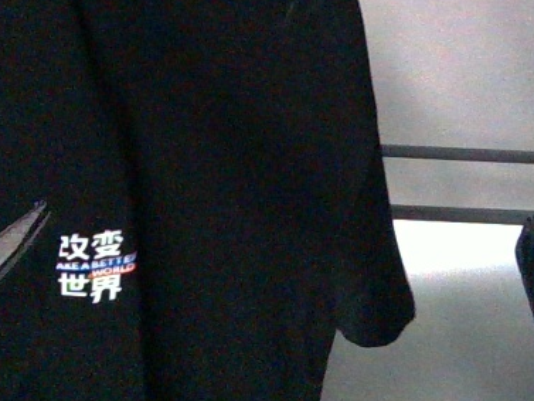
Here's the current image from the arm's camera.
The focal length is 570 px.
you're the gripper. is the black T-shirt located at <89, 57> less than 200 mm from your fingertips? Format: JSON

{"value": true}

